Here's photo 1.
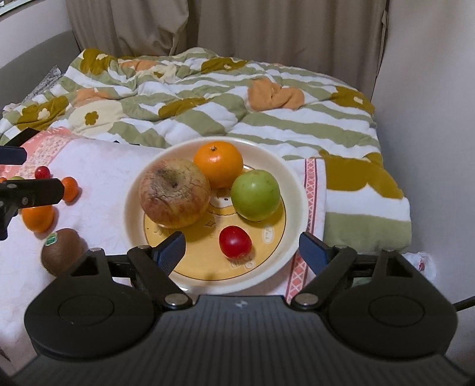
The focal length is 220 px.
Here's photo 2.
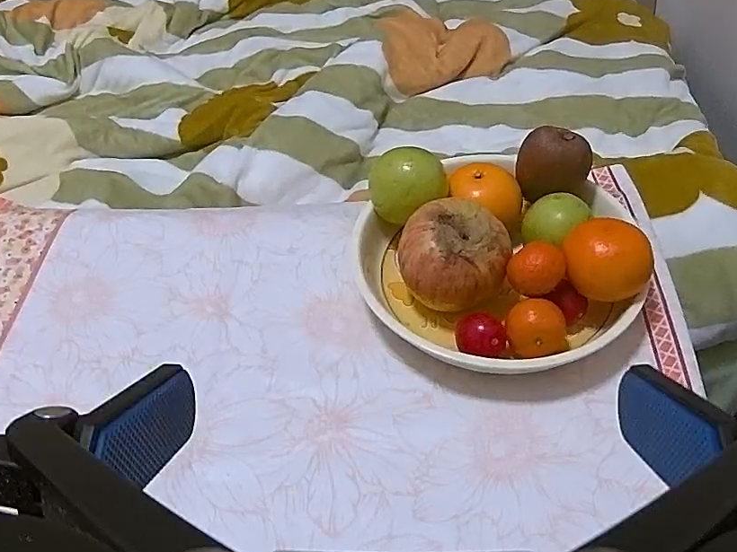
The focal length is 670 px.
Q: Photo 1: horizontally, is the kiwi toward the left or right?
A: Left
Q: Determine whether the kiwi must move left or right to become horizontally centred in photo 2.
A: Left
